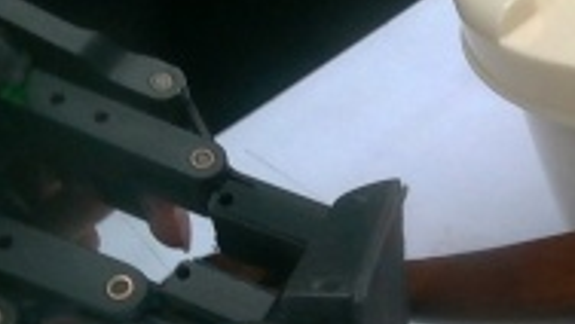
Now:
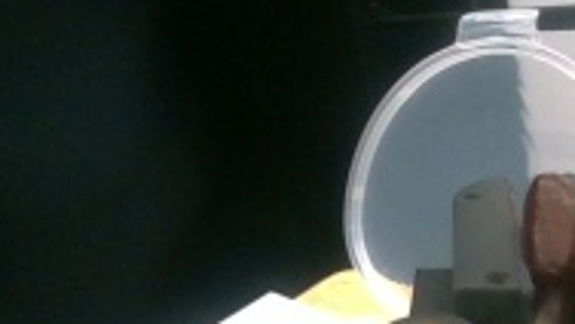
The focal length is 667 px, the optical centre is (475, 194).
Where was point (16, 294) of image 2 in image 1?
[222, 32]
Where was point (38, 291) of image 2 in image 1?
[239, 28]
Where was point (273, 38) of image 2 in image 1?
out of view
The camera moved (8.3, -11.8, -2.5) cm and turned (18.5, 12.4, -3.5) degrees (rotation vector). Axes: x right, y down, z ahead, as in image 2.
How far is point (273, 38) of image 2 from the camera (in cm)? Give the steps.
In image 1: out of view, so can't triangulate
Depth by eye ≈ 139.2 cm
